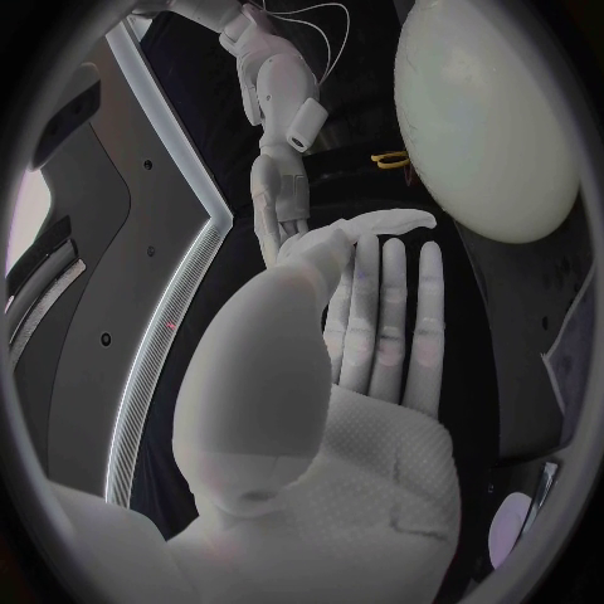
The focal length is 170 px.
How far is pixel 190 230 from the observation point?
117.7cm

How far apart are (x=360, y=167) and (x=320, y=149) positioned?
0.276 metres

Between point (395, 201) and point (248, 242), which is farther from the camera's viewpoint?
point (248, 242)

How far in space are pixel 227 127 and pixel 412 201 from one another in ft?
4.257

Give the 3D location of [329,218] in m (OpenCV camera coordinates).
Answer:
(0.150, -0.408, 0.968)

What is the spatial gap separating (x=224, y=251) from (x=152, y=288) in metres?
0.642

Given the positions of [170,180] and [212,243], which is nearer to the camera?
[170,180]

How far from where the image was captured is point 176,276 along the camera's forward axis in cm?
110.3

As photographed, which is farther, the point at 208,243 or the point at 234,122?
the point at 208,243

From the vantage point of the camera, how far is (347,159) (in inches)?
35.79

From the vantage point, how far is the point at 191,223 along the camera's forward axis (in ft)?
3.858

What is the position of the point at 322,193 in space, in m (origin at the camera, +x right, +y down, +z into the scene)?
(0.129, -0.608, 1.078)

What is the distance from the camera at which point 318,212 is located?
1038 millimetres

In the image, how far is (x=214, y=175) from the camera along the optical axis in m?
1.267

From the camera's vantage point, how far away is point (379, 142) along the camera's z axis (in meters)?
0.729

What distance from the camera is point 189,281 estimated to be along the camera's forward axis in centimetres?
120.6

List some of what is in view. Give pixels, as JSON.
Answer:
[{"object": "balloon", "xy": [491, 120]}]

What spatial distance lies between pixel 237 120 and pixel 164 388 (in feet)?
5.321
